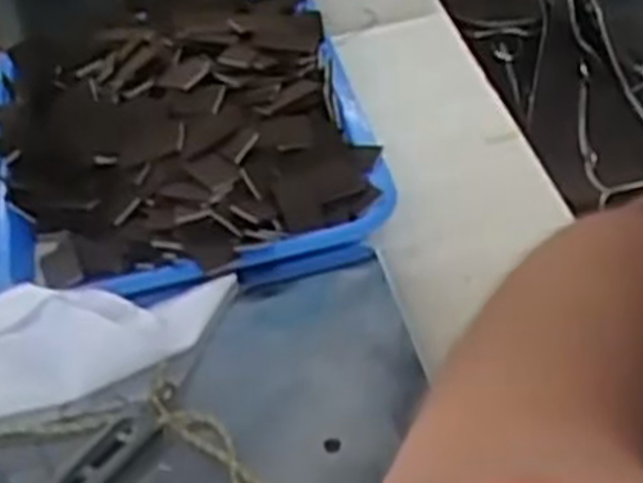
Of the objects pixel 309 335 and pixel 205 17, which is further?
pixel 205 17

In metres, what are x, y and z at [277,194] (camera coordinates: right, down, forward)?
(-0.024, -0.025, 0.556)

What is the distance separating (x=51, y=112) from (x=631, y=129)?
1.517 ft

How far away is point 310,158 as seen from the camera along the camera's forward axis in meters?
0.578

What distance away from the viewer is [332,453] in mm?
442

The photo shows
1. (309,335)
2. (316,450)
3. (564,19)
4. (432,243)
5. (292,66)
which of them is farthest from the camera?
(564,19)

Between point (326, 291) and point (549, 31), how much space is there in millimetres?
407

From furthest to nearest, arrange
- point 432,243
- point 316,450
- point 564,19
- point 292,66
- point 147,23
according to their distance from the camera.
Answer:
point 564,19 → point 147,23 → point 292,66 → point 432,243 → point 316,450

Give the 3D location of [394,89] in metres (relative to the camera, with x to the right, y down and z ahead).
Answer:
(0.047, -0.096, 0.660)

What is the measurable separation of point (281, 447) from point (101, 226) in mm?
203

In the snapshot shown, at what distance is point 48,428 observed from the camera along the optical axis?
47.1cm

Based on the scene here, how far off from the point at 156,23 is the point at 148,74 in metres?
0.069

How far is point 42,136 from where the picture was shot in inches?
24.18

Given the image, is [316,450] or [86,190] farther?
[86,190]

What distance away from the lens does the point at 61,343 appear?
0.493 metres

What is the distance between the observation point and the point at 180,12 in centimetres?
71.1

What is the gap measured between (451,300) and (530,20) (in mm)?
377

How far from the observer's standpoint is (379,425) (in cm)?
44.8

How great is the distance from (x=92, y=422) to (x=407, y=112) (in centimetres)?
28.1

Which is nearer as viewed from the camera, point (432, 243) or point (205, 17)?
point (432, 243)

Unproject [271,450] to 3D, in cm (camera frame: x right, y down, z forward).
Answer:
(-2.2, 9.1, 44.3)

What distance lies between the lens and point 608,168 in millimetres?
782

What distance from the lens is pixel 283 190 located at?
55.8 centimetres
